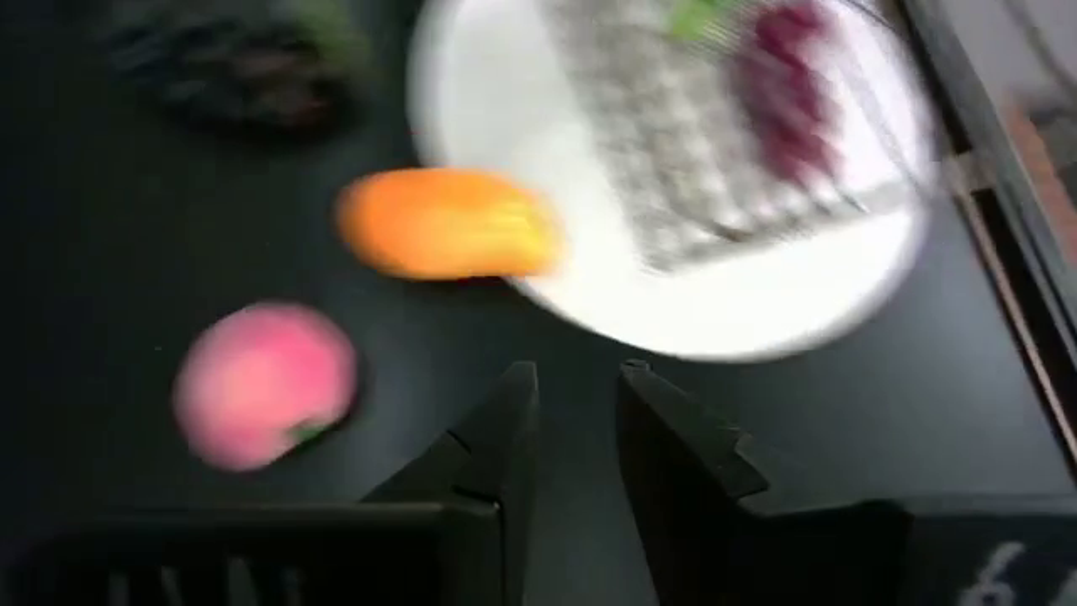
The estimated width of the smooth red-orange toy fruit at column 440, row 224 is 6.2 cm.
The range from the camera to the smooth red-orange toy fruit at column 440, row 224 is 29.2 cm.
